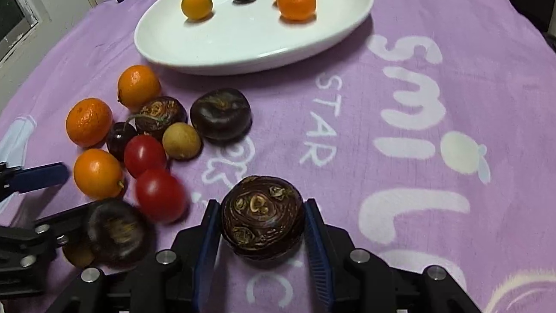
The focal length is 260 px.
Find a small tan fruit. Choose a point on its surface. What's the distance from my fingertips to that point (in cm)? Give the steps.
Where the fingertips would meet: at (266, 213), depth ≈ 12.9 cm
Small tan fruit: at (181, 141), depth ≈ 16.0 cm
Forward = object depth - fingertip depth = 16.0 - 12.9 = 3.1 cm
Right of the fingertips ≈ -5.3 cm
Down from the fingertips ≈ -3.6 cm
Distance = √(forward² + right² + down²) = √(3.1² + (-5.3)² + (-3.6)²) = 7.1 cm
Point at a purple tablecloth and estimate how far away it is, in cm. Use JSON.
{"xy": [459, 74], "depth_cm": 17.2}
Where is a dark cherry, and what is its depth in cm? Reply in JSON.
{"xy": [120, 138], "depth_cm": 16.7}
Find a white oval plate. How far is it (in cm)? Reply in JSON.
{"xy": [250, 44], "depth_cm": 23.1}
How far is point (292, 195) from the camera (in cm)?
11.5
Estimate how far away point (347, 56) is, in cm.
20.7
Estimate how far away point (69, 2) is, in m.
1.00
